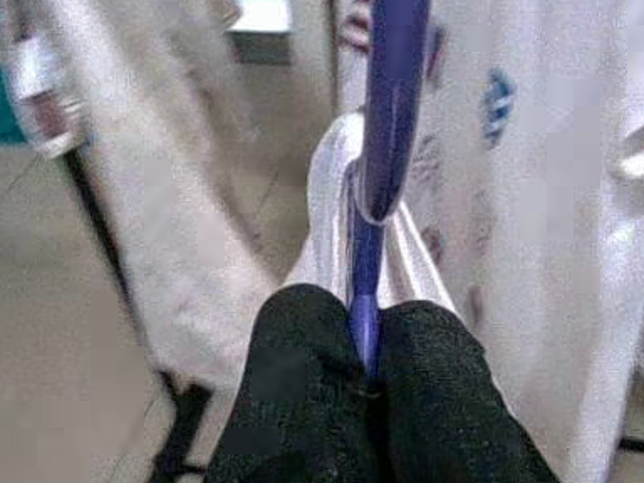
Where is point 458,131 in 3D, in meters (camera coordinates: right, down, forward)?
(0.099, -0.078, 0.492)

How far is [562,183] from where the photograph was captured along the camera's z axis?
42.4 cm

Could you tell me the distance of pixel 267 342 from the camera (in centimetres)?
8.0

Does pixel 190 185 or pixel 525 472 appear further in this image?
pixel 190 185

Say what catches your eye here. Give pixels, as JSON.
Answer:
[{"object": "thin purple hanger", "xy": [393, 66]}]

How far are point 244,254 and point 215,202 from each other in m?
0.034

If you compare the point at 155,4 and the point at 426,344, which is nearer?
the point at 426,344

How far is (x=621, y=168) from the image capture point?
385 millimetres

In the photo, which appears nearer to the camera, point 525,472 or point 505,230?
point 525,472

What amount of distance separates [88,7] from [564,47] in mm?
254

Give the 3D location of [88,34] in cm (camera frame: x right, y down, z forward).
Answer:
(-10.9, -9.6, 31.4)

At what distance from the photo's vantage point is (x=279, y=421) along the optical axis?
6.4 centimetres

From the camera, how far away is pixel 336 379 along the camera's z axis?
2.83 inches

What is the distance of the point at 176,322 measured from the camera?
380mm

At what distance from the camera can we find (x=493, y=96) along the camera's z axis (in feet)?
1.461

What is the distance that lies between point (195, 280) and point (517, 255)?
23.5 cm

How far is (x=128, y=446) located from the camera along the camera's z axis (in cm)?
87.1

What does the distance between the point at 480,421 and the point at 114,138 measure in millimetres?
298
